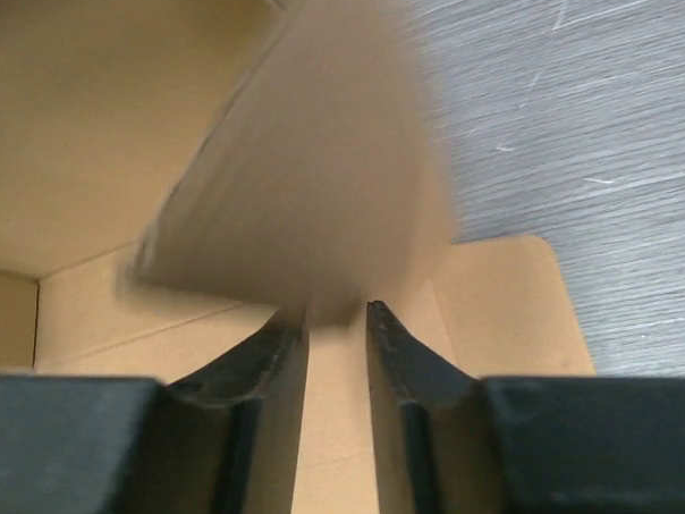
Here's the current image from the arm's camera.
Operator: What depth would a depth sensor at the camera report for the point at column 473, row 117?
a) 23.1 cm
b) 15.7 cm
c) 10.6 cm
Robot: a) 23.1 cm
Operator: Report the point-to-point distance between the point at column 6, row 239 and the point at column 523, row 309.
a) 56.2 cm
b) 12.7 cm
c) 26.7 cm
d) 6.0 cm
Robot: c) 26.7 cm
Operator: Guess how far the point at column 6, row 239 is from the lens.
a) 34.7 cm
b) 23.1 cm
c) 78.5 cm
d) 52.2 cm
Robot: b) 23.1 cm
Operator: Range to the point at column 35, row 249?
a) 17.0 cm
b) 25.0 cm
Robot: b) 25.0 cm
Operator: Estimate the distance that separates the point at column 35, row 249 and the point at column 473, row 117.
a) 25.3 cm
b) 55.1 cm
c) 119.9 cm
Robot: a) 25.3 cm
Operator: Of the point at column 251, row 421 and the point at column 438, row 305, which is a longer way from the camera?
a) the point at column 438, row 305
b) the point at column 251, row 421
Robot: a) the point at column 438, row 305
